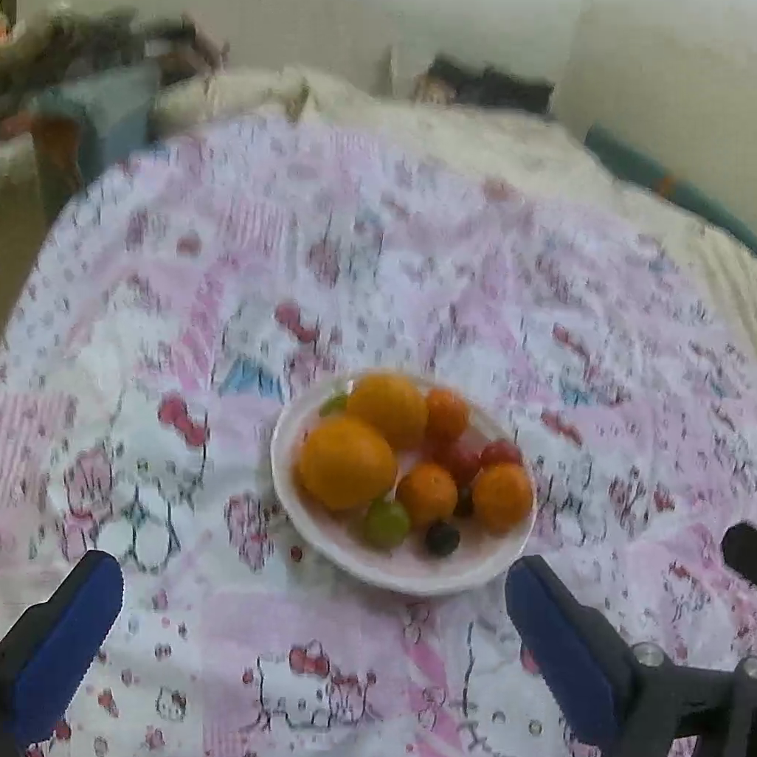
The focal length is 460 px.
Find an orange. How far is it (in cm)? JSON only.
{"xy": [344, 461], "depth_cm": 27.7}
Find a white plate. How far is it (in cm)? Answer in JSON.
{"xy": [484, 558], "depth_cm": 27.8}
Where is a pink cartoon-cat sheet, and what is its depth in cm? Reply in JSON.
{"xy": [266, 710], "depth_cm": 20.6}
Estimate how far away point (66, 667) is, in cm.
7.3
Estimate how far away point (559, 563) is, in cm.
28.1
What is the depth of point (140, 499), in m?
0.268
